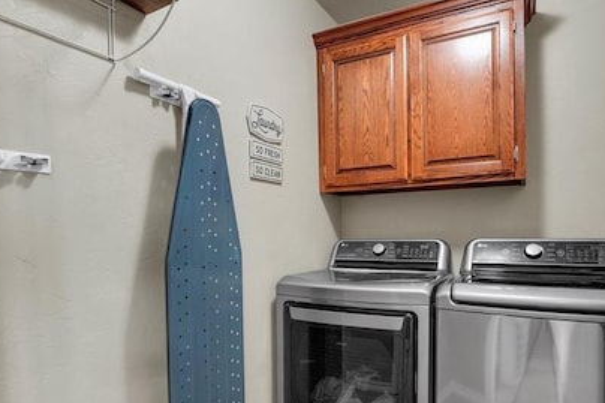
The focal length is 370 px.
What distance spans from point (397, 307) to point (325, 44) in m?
1.56

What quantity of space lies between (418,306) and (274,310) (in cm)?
71

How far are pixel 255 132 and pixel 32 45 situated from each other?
34.1 inches

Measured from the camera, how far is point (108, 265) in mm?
1094

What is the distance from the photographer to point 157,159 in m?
1.28

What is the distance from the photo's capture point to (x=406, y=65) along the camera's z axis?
1953 millimetres

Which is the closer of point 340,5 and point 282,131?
point 282,131

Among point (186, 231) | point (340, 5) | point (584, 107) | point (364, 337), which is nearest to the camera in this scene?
point (186, 231)

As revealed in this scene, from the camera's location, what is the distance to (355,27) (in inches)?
82.8

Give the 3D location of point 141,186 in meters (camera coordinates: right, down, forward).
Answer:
(-0.52, -0.04, 1.22)

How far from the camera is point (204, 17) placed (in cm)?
152

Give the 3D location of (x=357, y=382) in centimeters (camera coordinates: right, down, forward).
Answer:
(24, 79, 149)

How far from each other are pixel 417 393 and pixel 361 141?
4.25 ft

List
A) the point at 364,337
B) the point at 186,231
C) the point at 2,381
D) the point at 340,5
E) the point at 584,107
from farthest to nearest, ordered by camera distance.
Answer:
1. the point at 340,5
2. the point at 584,107
3. the point at 364,337
4. the point at 186,231
5. the point at 2,381

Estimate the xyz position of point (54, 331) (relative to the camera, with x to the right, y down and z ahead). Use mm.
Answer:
(-651, 347, 948)

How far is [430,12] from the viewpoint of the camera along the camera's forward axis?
191 cm

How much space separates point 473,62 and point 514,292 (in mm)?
1136

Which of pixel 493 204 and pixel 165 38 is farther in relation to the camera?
pixel 493 204

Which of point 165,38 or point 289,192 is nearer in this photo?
point 165,38

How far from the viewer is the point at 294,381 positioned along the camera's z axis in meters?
1.60

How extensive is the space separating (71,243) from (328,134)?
1.47m

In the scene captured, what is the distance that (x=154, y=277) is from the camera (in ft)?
4.00

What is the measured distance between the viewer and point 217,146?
1359 millimetres
